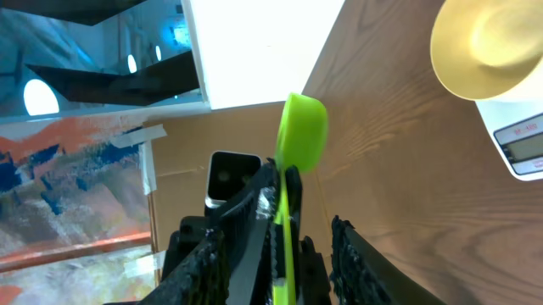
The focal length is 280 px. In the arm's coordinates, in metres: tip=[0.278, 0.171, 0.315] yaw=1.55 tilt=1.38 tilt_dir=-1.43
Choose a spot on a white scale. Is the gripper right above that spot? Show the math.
White scale: pixel (512, 119)
Spot straight below the gripper: right of the image
Error right in the image ≈ -0.153 m
Error up in the image ≈ -0.054 m
Image right, in the arm's axes = (cos(yaw), sin(yaw)) = (cos(1.55), sin(1.55)) = (0.021, 1.000)
Image up, in the arm's axes = (-sin(yaw), cos(yaw)) = (-1.000, 0.021)
Move = error right × image right + error up × image up = -0.153 × (0.021, 1.000) + (-0.054) × (-1.000, 0.021) = (0.051, -0.154) m
Target = tip + move = (0.278, 0.171) + (0.051, -0.154) = (0.329, 0.017) m
Distance to move = √(0.051² + (-0.154)²) = 0.162 m
Lined up (within 0.02 m)? 0.162 ≥ 0.02, so no
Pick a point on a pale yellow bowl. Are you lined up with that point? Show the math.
Pale yellow bowl: pixel (487, 33)
Spot straight below the gripper: right of the image
Error right in the image ≈ -0.201 m
Error up in the image ≈ 0.026 m
Image right, in the arm's axes = (cos(yaw), sin(yaw)) = (cos(1.55), sin(1.55)) = (0.021, 1.000)
Image up, in the arm's axes = (-sin(yaw), cos(yaw)) = (-1.000, 0.021)
Move = error right × image right + error up × image up = -0.201 × (0.021, 1.000) + 0.026 × (-1.000, 0.021) = (-0.030, -0.200) m
Target = tip + move = (0.278, 0.171) + (-0.030, -0.200) = (0.248, -0.029) m
Distance to move = √((-0.030)² + (-0.200)²) = 0.202 m
Lined up (within 0.02 m)? 0.202 ≥ 0.02, so no
